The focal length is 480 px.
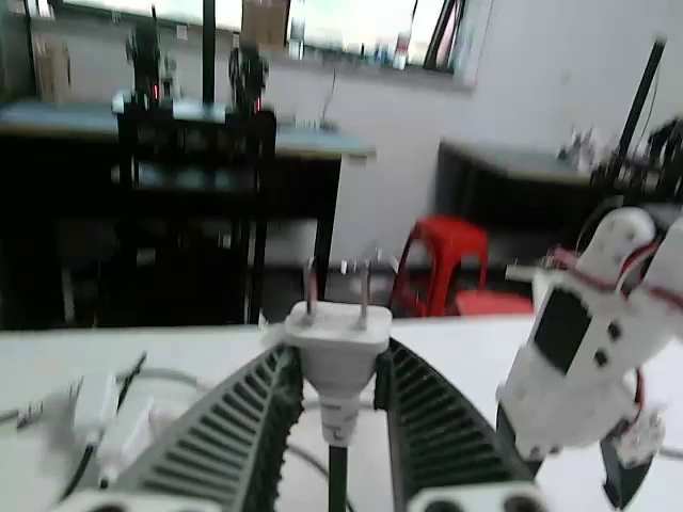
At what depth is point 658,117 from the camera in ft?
6.912

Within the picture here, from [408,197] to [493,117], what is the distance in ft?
1.523

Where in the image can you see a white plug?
(335, 339)

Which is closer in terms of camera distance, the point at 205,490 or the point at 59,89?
the point at 205,490

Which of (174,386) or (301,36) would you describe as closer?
(174,386)

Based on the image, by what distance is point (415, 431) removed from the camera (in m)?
0.093

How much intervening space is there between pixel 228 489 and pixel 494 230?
2.045 metres

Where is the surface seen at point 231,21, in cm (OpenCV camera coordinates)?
(-34.6, -78.1, 165.1)

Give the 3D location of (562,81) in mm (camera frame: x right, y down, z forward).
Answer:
(924, -686, 1959)

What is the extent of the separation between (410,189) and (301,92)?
59.7cm

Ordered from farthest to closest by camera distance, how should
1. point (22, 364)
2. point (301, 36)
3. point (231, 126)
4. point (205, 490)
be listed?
1. point (301, 36)
2. point (231, 126)
3. point (22, 364)
4. point (205, 490)

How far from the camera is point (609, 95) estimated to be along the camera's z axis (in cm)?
202.3

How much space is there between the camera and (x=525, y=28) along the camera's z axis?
1.840 meters

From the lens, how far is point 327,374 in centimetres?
12.3

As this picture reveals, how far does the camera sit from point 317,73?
1.766m

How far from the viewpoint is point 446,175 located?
6.662 feet

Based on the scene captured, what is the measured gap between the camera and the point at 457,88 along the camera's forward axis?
1891 millimetres

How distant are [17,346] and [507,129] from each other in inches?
76.51
